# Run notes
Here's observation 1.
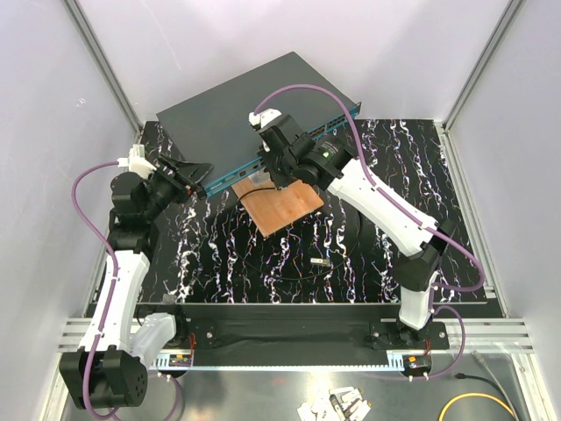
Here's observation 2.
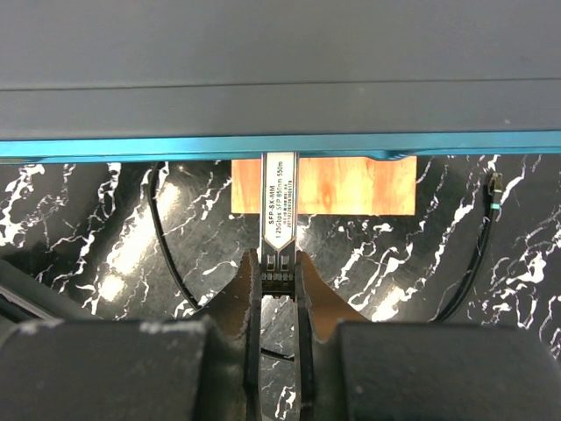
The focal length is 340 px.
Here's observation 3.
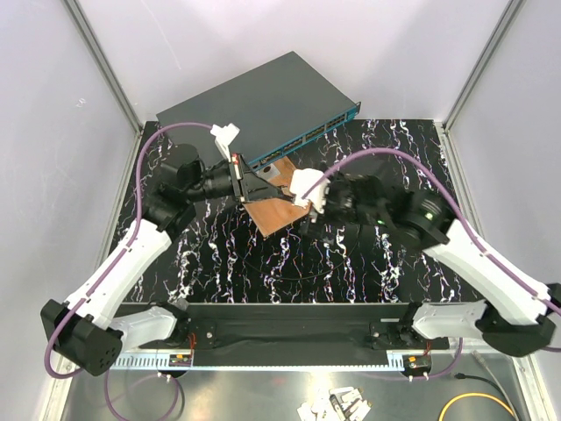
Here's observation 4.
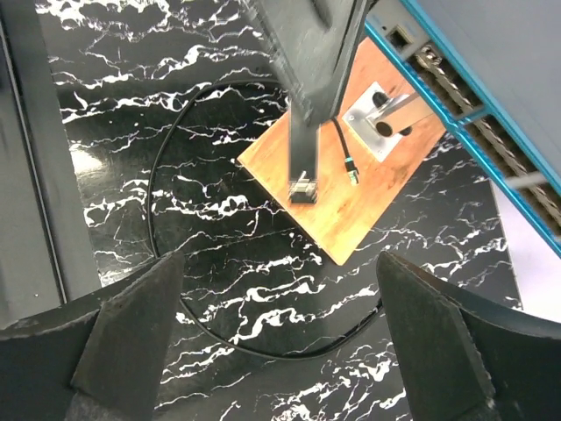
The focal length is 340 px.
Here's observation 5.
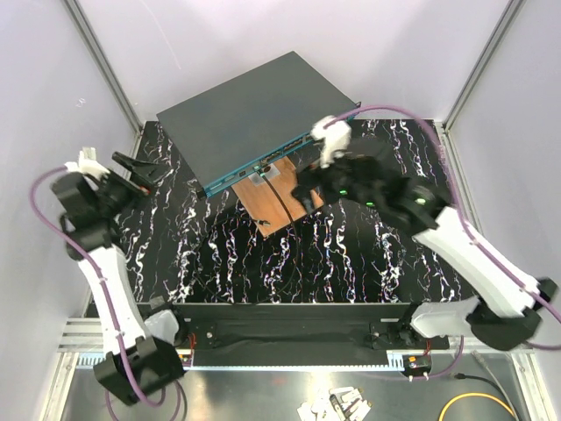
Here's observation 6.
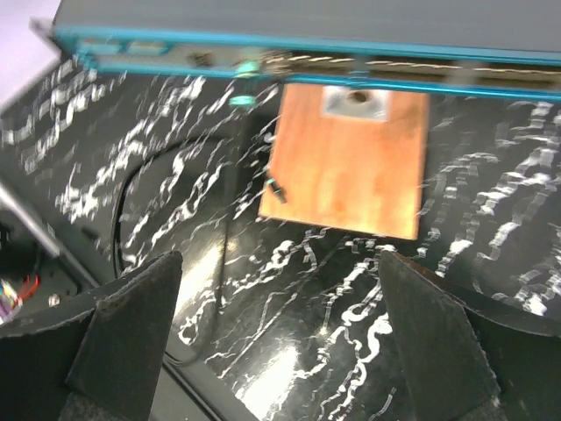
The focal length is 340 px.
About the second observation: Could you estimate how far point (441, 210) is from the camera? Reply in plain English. Approximately 43.1 cm.
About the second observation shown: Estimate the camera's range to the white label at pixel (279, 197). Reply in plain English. That's 12.7 cm.
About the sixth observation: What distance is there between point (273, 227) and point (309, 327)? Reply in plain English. About 14.9 cm, straight-line.
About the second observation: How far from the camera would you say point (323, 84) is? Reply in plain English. It's 10.4 cm away.
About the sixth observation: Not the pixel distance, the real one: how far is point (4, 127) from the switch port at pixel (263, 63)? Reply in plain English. About 58.1 cm.
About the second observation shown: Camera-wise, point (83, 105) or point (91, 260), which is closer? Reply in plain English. Point (83, 105) is the nearer one.
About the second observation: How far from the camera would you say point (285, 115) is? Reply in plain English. Around 10.5 cm.
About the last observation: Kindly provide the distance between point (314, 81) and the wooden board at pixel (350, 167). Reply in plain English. 27.7 cm or so.
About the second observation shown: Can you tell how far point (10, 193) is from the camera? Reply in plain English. It's roughly 41.3 cm from the lens.
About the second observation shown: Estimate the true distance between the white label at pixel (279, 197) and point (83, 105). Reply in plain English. roughly 7.0 cm
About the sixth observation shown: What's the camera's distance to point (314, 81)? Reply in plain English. 24.4 cm, roughly.
